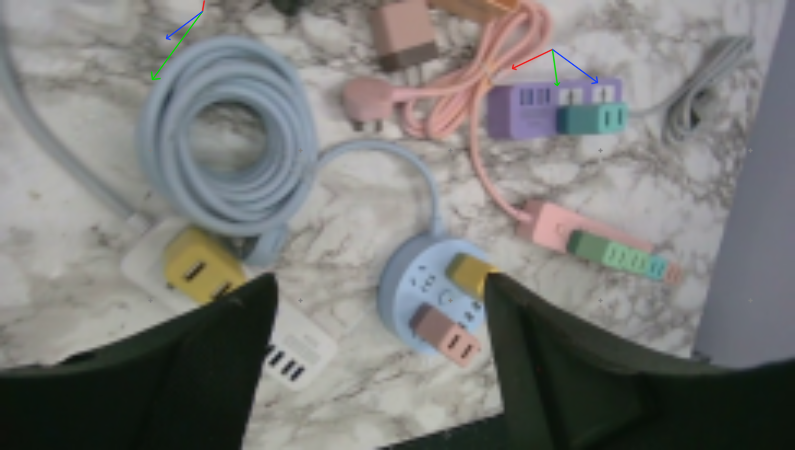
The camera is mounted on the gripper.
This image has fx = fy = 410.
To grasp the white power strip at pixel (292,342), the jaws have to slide left.
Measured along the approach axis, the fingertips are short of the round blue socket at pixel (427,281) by 11 cm.
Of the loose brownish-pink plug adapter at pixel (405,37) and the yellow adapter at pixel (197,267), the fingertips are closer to the yellow adapter.
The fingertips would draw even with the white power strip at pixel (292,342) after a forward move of 5 cm.
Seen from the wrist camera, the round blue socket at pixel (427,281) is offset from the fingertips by 3 cm right.
